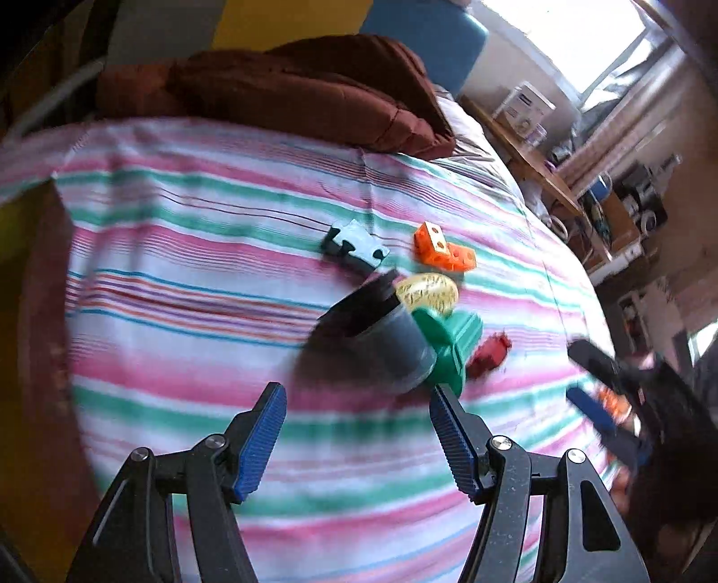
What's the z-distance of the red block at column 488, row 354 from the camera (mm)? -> 208 millimetres, roughly.
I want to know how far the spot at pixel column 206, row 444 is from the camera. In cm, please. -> Somewhere near 7.1 centimetres.
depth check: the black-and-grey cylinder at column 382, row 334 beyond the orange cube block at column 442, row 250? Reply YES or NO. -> NO.
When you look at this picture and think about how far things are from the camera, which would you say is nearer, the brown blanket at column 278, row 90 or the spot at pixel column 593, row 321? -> The brown blanket at column 278, row 90, I think.
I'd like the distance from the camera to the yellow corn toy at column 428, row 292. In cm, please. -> Maybe 20.8 centimetres.
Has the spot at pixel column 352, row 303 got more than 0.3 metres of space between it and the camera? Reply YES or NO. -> NO.
